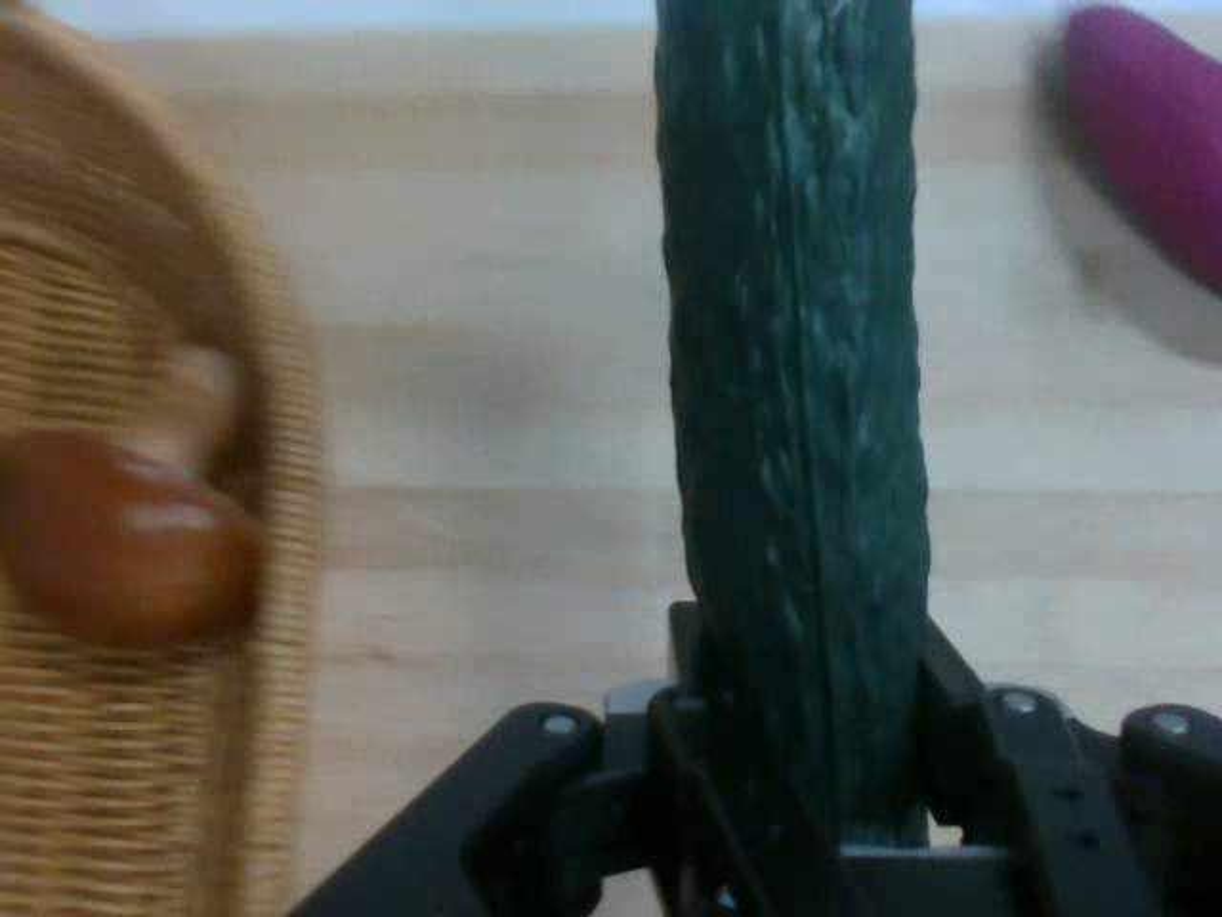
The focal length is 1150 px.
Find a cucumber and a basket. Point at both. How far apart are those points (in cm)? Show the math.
Cucumber: pixel (787, 96), depth ≈ 13.9 cm
Basket: pixel (149, 765), depth ≈ 31.5 cm
Difference across the image ≈ 19.3 cm
Depth difference = 31.5 − 13.9 = 17.6 cm
Distance = √(difference across the image² + depth difference²) = √(19.3² + 17.6²) = 26.1 cm
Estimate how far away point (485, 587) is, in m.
0.33
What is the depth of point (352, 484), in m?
0.33
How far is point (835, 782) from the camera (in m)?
0.14
